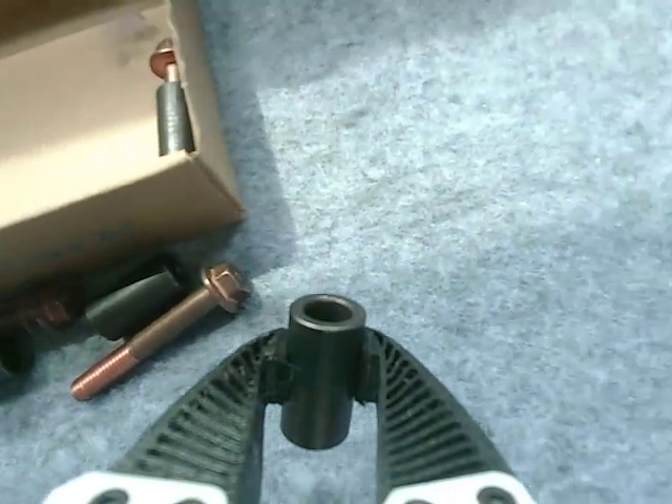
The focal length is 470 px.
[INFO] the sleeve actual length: 0.037 meters.
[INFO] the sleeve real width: 0.016 meters.
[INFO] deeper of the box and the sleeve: The box.
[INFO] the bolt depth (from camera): 0.174 meters.
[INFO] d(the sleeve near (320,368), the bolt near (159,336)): 0.092 meters.
